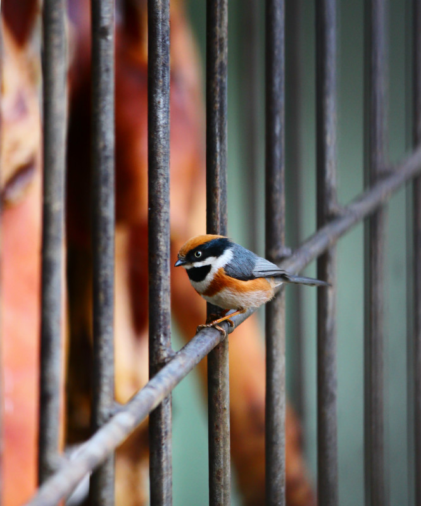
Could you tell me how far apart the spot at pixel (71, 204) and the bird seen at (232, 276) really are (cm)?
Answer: 14.2 cm.
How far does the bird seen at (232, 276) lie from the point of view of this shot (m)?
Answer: 0.539 m.
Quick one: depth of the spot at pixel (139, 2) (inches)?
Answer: 24.9 in.
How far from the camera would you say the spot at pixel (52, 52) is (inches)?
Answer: 15.0 in.
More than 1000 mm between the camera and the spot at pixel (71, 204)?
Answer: No.
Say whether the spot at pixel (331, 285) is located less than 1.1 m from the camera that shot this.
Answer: Yes.
